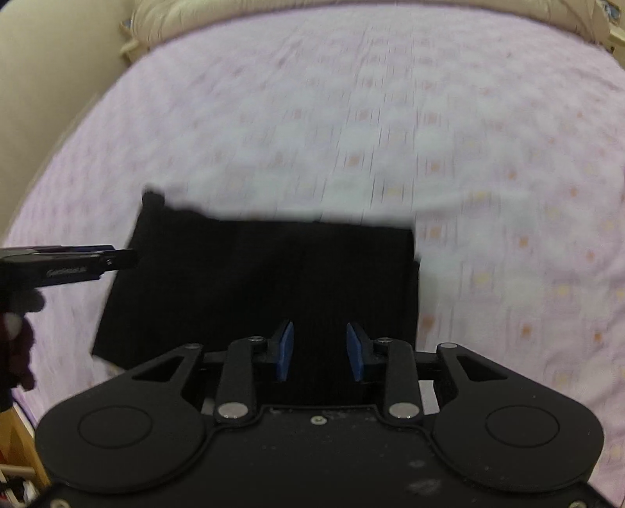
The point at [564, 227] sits 0.201 m from the camera.
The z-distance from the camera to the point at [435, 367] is 0.088 m.
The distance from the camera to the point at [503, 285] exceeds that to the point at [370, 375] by 0.109 m.
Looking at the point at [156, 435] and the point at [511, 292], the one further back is the point at [511, 292].
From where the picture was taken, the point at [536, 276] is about 0.195 m away.
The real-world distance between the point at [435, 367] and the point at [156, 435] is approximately 0.084 m.
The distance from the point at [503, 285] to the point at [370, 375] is 0.172 m.
